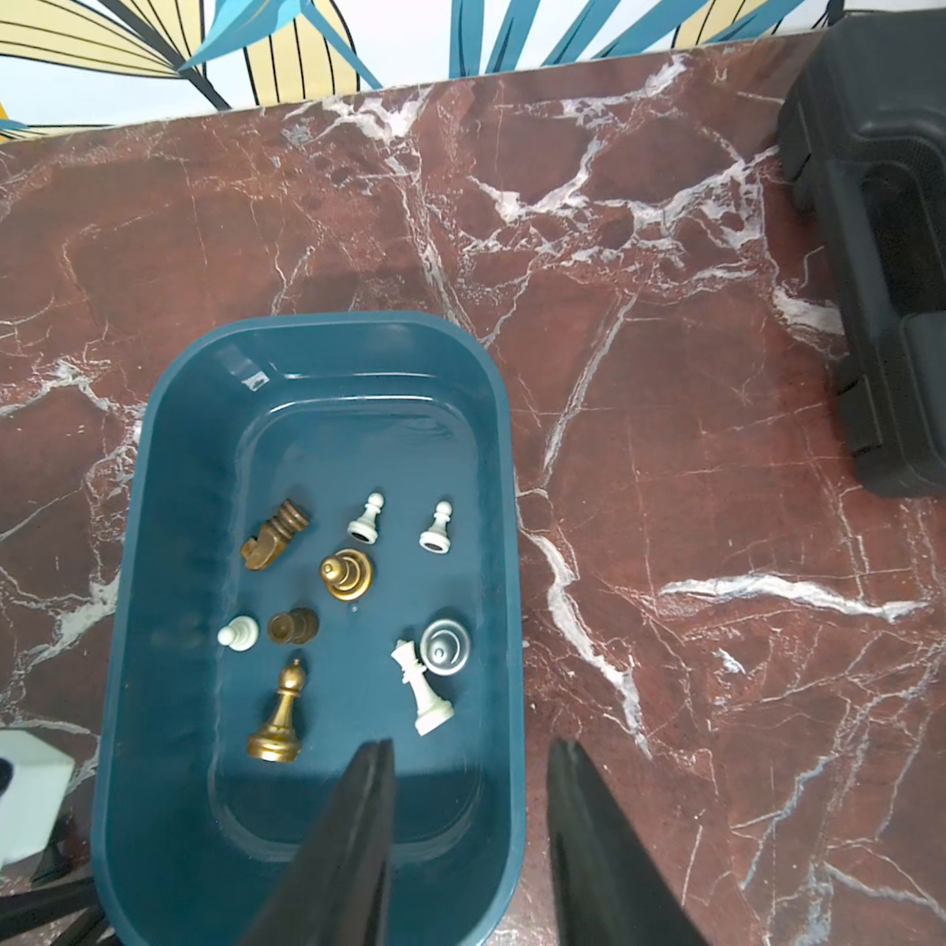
To line up with the gold bishop seen at (279,713), the gripper must shift left.
The storage box seen at (167,574) is located 20 cm from the end effector's fingertips.
For the fingertips to be even with the gold bishop seen at (279,713), the arm must advance 12 cm.
